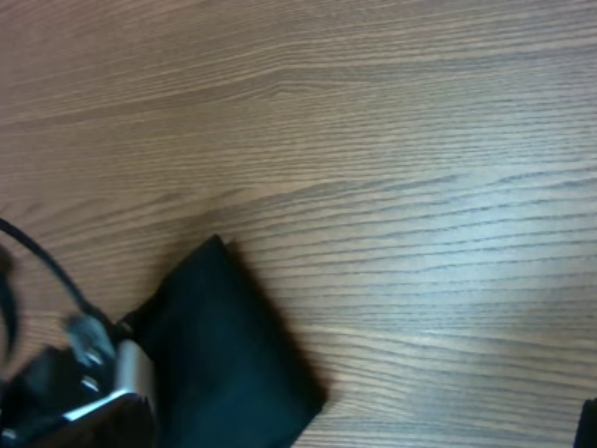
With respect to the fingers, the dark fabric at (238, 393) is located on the left.
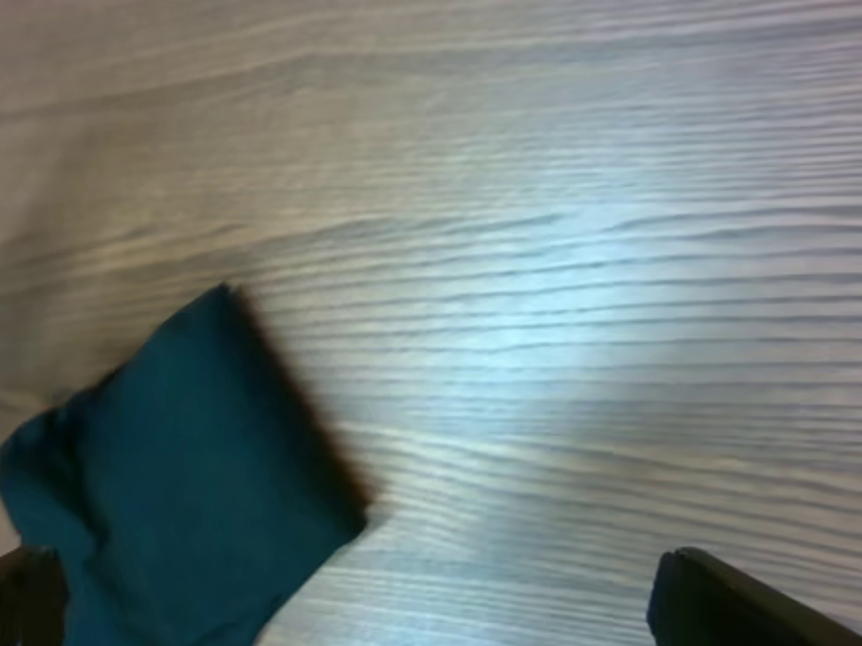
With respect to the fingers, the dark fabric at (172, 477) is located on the left.
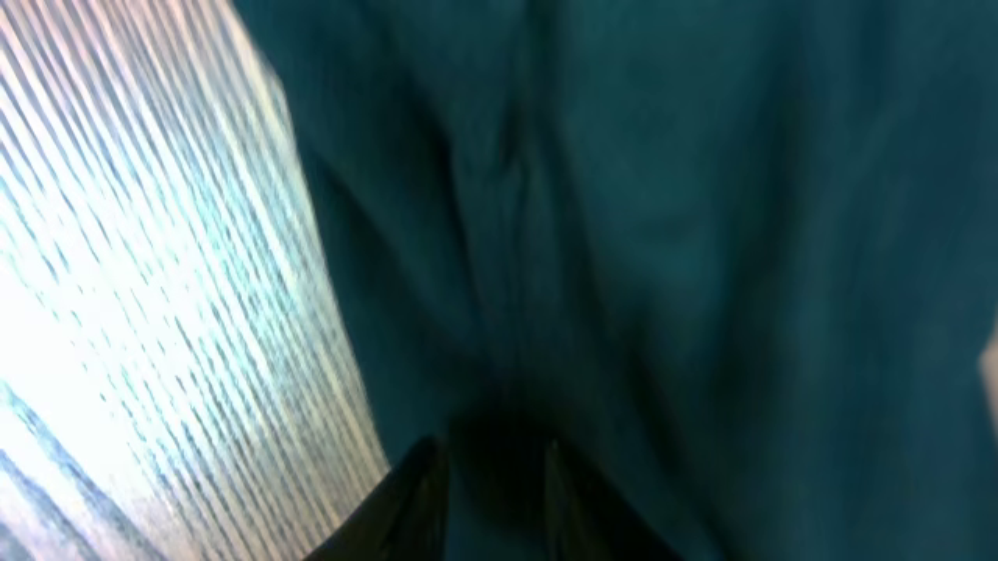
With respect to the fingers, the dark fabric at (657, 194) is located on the right.
